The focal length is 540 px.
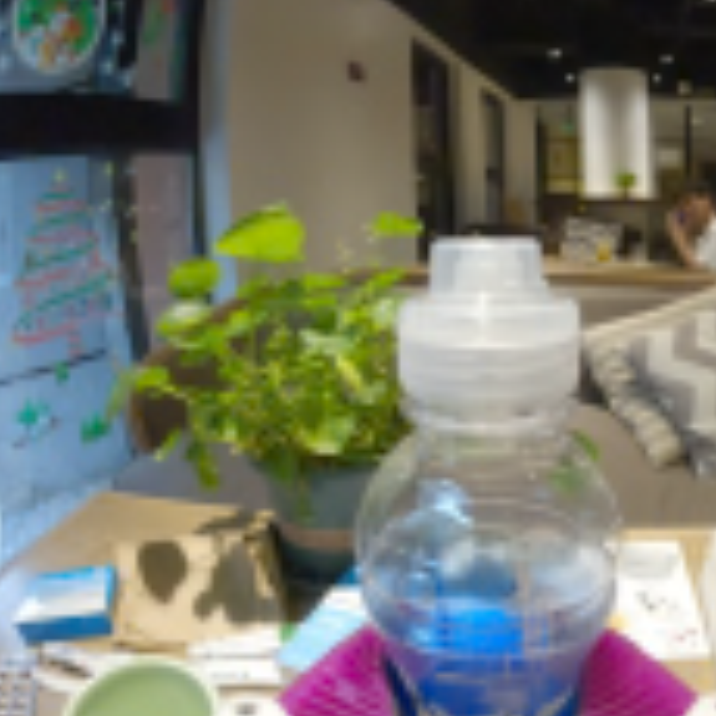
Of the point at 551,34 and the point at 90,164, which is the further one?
the point at 551,34

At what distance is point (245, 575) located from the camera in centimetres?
41.2

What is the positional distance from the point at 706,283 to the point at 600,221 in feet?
10.103

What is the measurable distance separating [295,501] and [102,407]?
1240 millimetres

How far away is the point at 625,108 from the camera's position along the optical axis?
13.840ft

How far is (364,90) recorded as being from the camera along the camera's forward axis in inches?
105.64

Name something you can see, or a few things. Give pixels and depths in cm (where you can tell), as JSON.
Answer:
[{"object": "potted plant", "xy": [277, 358], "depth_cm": 39.5}, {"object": "capped water bottle", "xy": [488, 588]}]

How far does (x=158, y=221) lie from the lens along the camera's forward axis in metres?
1.628

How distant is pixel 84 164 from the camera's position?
50.87 inches

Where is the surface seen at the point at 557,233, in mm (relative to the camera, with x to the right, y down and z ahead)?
(1416, -941, 3732)

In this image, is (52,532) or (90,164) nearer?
(52,532)

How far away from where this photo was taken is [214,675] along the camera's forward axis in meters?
0.326

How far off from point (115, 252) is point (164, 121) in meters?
0.453

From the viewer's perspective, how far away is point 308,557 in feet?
1.348

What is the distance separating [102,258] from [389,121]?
84.48 inches

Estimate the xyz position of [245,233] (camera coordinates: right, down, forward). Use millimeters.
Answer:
(-74, -79, 335)

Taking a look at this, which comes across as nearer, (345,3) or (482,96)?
(345,3)

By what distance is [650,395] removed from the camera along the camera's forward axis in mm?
1047
